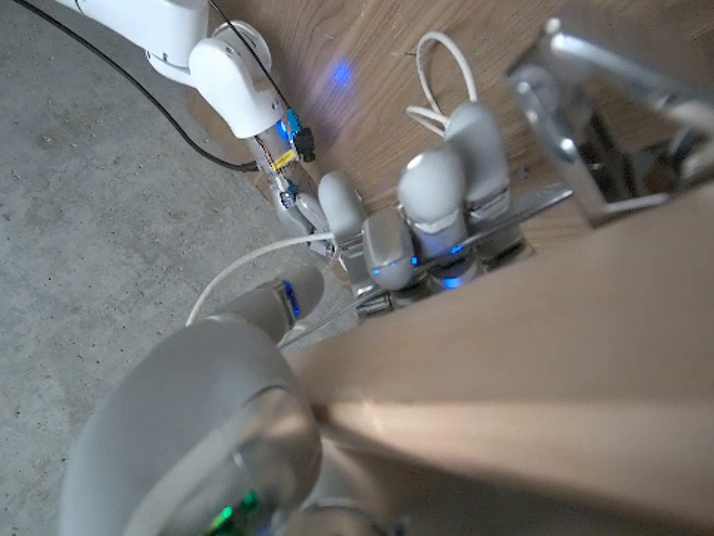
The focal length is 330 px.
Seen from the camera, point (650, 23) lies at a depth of 0.23 m.
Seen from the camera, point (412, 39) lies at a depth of 0.34 m.
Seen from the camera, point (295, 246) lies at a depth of 0.91 m.
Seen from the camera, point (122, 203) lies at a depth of 0.73 m.
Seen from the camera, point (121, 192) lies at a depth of 0.73 m.
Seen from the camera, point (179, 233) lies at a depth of 0.78 m.
